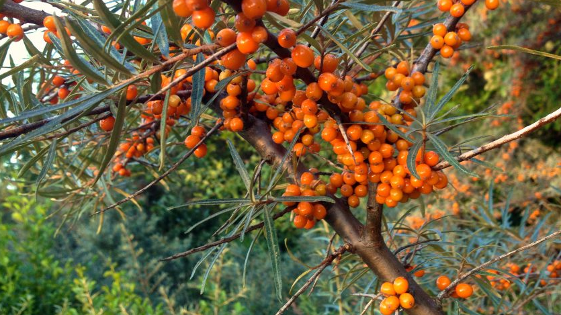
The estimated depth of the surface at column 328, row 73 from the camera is 0.237 m.
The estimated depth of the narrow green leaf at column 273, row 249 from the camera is 0.252 m.
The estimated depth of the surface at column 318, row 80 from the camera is 0.237 m.
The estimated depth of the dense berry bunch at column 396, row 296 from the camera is 0.284 m.
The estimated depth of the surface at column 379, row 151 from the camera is 0.272 m.
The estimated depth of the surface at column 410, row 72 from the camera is 0.303 m.
